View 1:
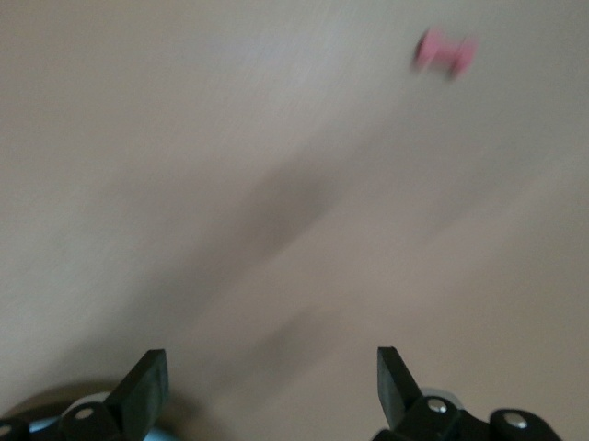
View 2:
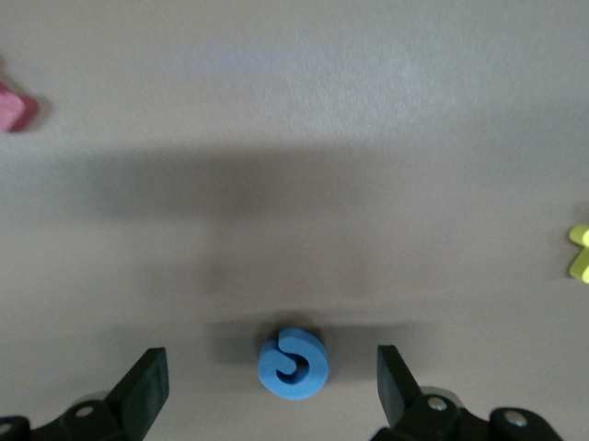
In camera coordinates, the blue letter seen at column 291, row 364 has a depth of 6 in.
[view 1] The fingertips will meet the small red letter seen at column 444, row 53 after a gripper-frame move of 4 in right, 6 in up and 3 in forward.
